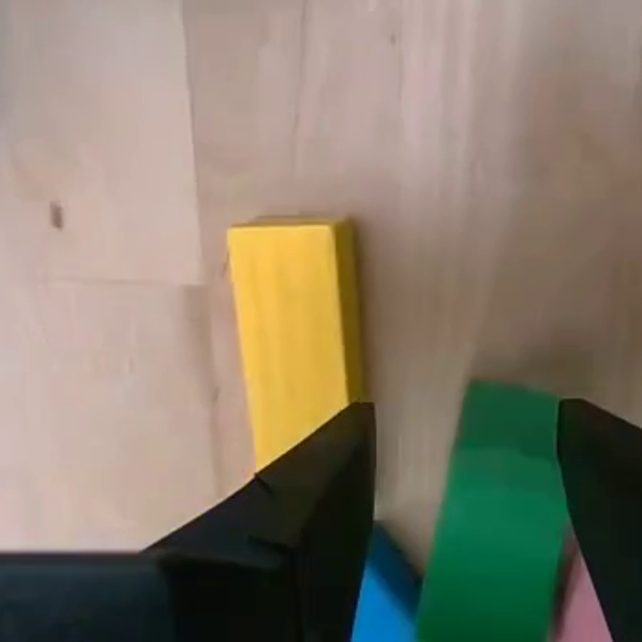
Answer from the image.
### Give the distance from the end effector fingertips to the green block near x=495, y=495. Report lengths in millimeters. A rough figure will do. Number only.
18

